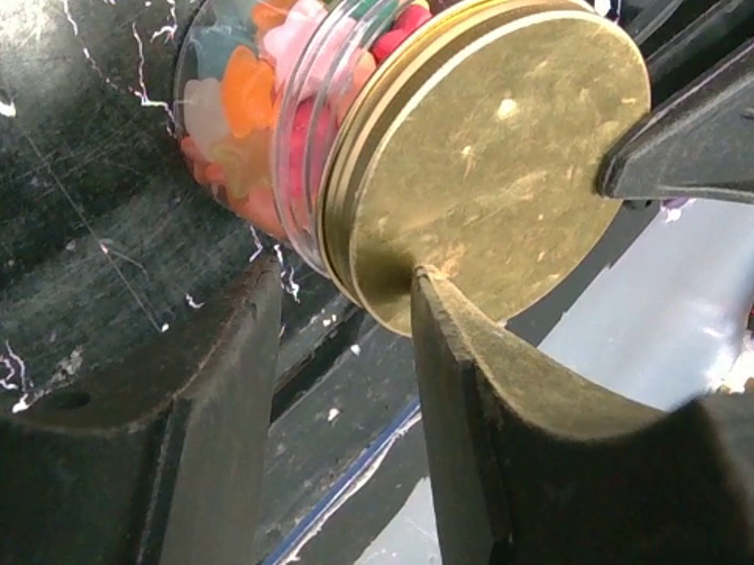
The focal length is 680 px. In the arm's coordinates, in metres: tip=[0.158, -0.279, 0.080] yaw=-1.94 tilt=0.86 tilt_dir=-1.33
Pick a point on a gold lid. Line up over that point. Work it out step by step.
Gold lid: at (490, 113)
Where the gripper would land: (342, 277)
Error right in the picture ≈ 0.020 m
Error up in the picture ≈ 0.038 m
Picture right, in the arm's axes = (cos(yaw), sin(yaw)) = (cos(-1.94), sin(-1.94)) = (-0.361, -0.933)
Picture up, in the arm's axes = (-sin(yaw), cos(yaw)) = (0.933, -0.361)
Move = error right · picture right + error up · picture up = 0.020 · (-0.361, -0.933) + 0.038 · (0.933, -0.361) = (0.028, -0.032) m
Goal = tip + move = (0.158, -0.279) + (0.028, -0.032) = (0.186, -0.311) m
Length of the move = √(0.028² + (-0.032)²) = 0.043 m
Lined up already (within 0.02 m)? 0.043 ≥ 0.02, so no
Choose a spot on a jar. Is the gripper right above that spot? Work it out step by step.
Jar: at (334, 144)
Where the gripper would land: (342, 277)
Error right in the picture ≈ -0.004 m
Error up in the picture ≈ 0.033 m
Picture right, in the arm's axes = (cos(yaw), sin(yaw)) = (cos(-1.94), sin(-1.94)) = (-0.361, -0.933)
Picture up, in the arm's axes = (-sin(yaw), cos(yaw)) = (0.933, -0.361)
Move = error right · picture right + error up · picture up = -0.004 · (-0.361, -0.933) + 0.033 · (0.933, -0.361) = (0.032, -0.008) m
Goal = tip + move = (0.158, -0.279) + (0.032, -0.008) = (0.190, -0.287) m
Length of the move = √(0.032² + (-0.008)²) = 0.033 m
Lined up (within 0.02 m)? 0.033 ≥ 0.02, so no
